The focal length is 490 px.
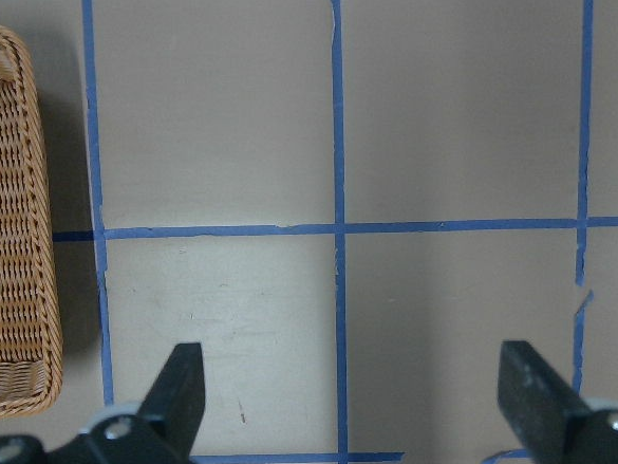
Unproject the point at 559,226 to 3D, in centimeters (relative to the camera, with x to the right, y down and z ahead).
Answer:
(24.7, -0.5, 48.4)

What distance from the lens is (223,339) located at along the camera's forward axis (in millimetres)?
499

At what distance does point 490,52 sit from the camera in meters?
0.471

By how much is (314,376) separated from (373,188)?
0.651 ft

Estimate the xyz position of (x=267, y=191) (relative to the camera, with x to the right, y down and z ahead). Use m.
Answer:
(-0.040, -0.039, 0.486)

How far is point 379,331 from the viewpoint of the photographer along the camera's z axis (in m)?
0.495

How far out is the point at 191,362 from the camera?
13.2 cm

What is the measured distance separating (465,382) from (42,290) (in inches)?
16.20

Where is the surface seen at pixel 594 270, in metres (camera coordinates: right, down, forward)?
(0.284, 0.038, 0.487)

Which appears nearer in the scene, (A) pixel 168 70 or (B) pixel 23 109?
(B) pixel 23 109

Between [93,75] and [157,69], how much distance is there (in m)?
0.063

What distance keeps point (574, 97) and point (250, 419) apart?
45.1 cm

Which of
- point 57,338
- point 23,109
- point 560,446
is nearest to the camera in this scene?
point 560,446

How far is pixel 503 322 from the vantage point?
49.3 centimetres

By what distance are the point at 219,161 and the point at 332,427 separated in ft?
0.958

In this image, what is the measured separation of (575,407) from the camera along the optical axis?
4.20 inches

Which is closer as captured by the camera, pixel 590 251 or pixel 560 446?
pixel 560 446

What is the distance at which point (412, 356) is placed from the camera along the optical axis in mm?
497

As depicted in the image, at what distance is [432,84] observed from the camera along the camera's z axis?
1.556 feet

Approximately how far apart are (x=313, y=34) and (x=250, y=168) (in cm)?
14.1

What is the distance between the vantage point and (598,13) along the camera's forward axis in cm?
46.6

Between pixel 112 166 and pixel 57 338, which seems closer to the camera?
pixel 57 338

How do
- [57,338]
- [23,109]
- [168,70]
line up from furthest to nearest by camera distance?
1. [168,70]
2. [57,338]
3. [23,109]
